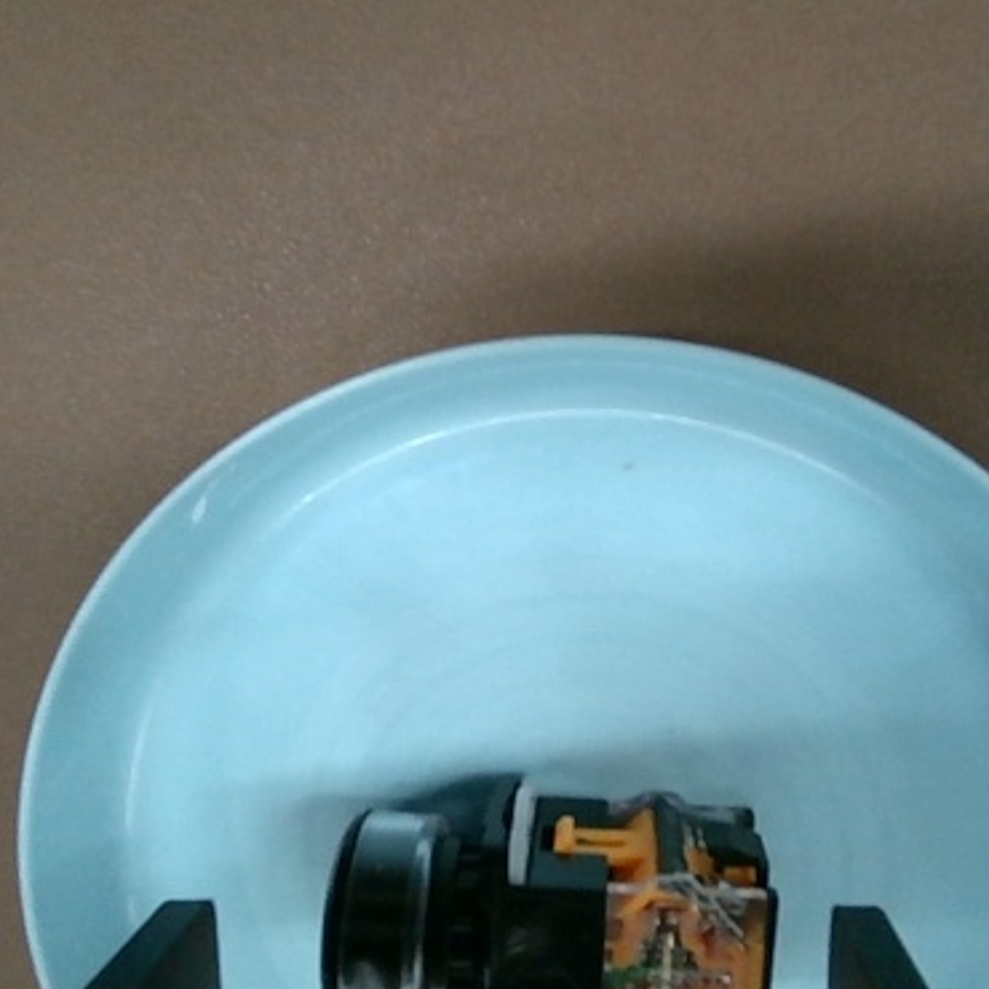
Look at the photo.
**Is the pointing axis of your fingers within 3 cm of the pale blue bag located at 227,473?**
can't see any pale blue bag

**Point to the pale blue plate.**
608,533

